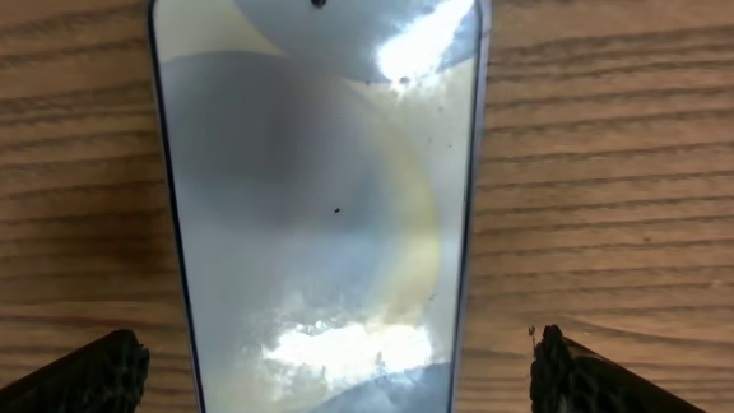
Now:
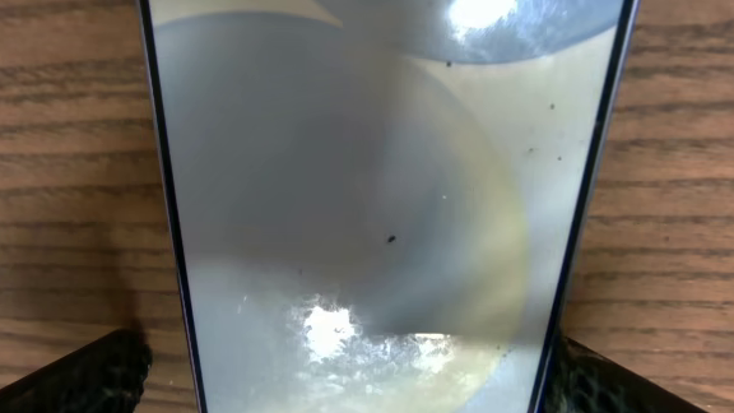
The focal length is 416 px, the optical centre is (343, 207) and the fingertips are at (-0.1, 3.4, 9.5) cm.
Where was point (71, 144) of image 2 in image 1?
[76, 153]
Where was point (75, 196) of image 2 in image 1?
[79, 195]
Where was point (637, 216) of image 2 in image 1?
[507, 184]
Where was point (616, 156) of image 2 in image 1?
[485, 140]
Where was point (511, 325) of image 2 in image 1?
[433, 273]
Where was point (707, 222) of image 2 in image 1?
[557, 186]
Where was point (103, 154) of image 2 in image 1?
[102, 160]
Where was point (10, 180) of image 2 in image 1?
[26, 184]
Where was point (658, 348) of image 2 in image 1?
[541, 288]
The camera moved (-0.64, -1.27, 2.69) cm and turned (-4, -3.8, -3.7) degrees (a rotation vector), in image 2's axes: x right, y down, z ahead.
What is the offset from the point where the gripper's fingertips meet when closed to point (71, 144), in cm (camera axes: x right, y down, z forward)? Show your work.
In image 1: (76, 153)
Lens distortion: small
Without the rotation = (76, 153) rotated by (4, 3.8, 3.7) degrees = (115, 110)
Shift in x = 115 - 71 = 44 px
Pixels from centre = 115 - 343 = -228 px
Depth = (focal length × move right - pixels from centre × move ahead) / shift = (416 × (-0.64) - (-228) × 2.69) / 44 = (-266.24 - (-613.32)) / 44 = 347.08 / 44 = 7.9 cm
Right of the camera = (x - centre x) × depth / focal length = (71 - 343) × 7.9 / 416 = -5.2 cm
Down from the camera = (y - centre y) × depth / focal length = (144 - 207) × 7.9 / 416 = -1.2 cm
Offset = (right, down, depth) - fingertips = (-5.2, -1.2, 7.9) - (-0.1, 3.4, 9.5) = (-5.1, -4.6, -1.6) cm
Between the fingers? no
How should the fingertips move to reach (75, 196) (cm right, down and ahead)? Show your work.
In image 1: (79, 195)
Lens distortion: small
Without the rotation = (79, 195) rotated by (4, 3.8, 3.7) degrees = (117, 151)
Shift in y = 151 - 196 = -45 px
Pixels from centre = 151 - 207 = -56 px
Depth = (focal length × move down - pixels from centre × move ahead) / shift = (416 × (-1.27) - (-56) × 2.69) / (-45) = (-528.32 - (-150.64)) / (-45) = -377.68 / (-45) = 8.4 cm
Right of the camera = (x - centre x) × depth / focal length = (75 - 343) × 8.4 / 416 = -5.4 cm
Down from the camera = (y - centre y) × depth / focal length = (196 - 207) × 8.4 / 416 = -0.2 cm
Offset = (right, down, depth) - fingertips = (-5.4, -0.2, 8.4) - (-0.1, 3.4, 9.5) = (-5.3, -3.6, -1.1) cm
Between the fingers? no
